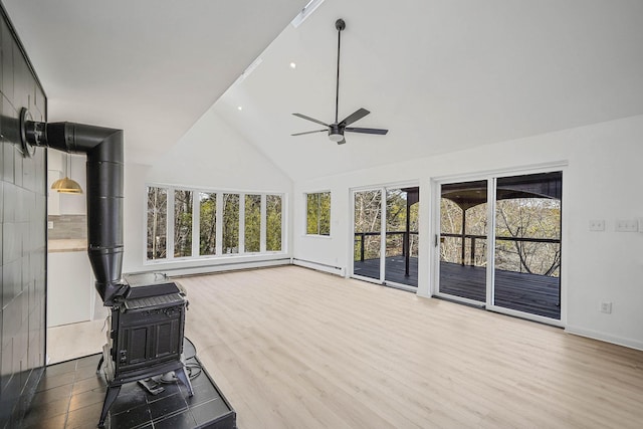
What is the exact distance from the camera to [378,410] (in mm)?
2021

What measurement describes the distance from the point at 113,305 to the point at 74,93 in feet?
5.94

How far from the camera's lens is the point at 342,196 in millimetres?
6574

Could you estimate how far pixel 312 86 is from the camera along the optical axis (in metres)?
4.54

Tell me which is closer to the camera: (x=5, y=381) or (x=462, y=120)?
(x=5, y=381)

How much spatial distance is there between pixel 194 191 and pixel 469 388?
20.1 ft

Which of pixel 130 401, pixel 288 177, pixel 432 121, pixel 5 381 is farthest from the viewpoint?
pixel 288 177

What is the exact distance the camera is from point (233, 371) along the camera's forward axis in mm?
2545

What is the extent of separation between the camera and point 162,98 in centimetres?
249

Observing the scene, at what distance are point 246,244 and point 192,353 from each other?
4.69 meters

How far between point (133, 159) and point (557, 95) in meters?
6.25

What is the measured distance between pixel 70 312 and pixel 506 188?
605 centimetres

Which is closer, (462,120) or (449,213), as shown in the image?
(462,120)

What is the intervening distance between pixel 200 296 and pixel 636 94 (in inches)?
237

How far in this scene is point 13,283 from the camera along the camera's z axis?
1583 mm

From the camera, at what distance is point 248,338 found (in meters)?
3.24

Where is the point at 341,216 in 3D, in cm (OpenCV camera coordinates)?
(44, 5, 659)

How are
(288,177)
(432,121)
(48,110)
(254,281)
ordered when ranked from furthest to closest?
(288,177) → (254,281) → (432,121) → (48,110)

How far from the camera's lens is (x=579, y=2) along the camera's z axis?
2367 millimetres

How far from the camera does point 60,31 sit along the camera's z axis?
1607mm

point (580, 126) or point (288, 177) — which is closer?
point (580, 126)

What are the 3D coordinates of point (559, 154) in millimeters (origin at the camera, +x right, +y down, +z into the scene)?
(2882, -731, 3547)

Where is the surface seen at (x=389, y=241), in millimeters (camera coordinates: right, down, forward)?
(1335, 534, 5758)
